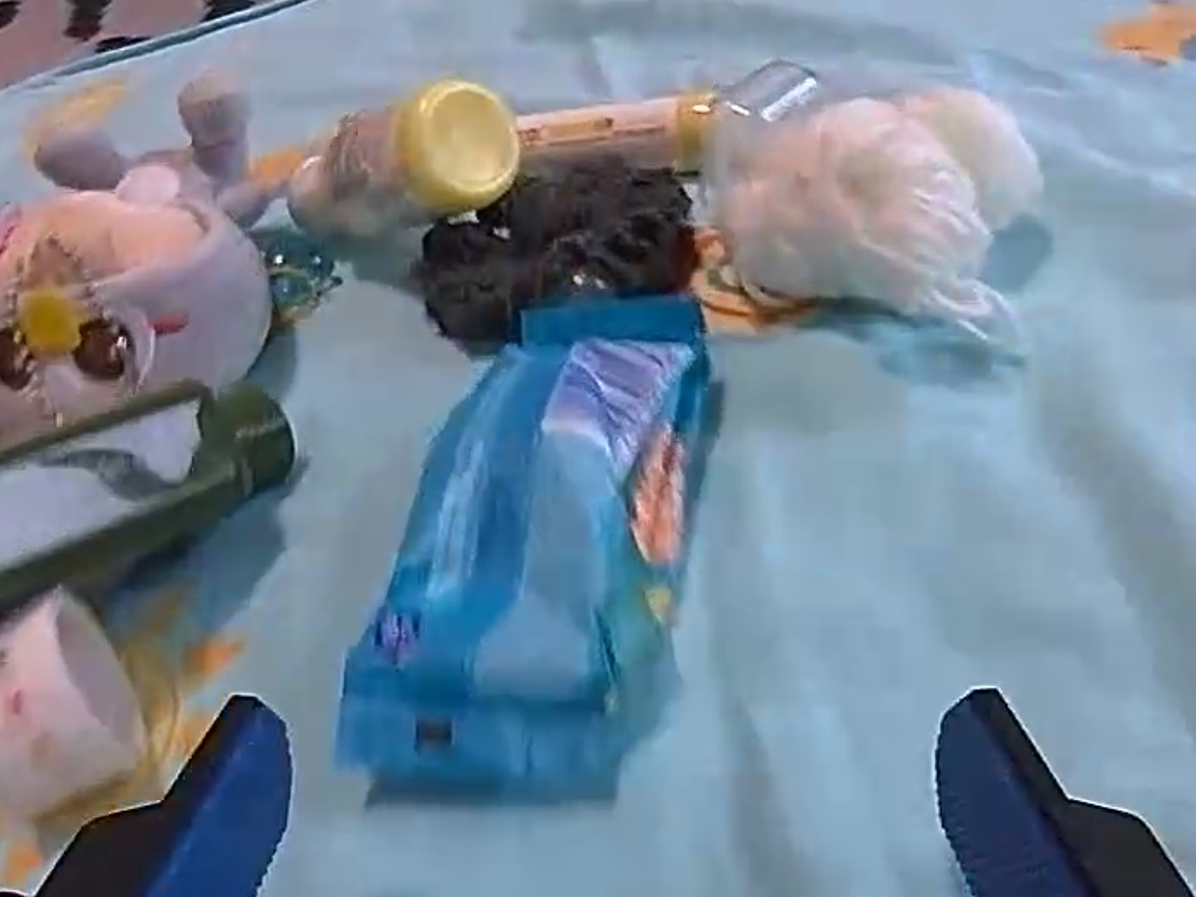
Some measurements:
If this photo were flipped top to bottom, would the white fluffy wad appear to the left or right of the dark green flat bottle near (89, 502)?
right
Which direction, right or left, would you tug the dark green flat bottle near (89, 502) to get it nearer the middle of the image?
right
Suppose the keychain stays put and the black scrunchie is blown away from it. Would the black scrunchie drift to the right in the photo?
yes
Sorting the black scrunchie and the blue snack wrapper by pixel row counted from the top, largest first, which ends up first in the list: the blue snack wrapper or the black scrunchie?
the blue snack wrapper
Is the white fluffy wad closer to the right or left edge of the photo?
right
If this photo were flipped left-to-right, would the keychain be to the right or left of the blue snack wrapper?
right
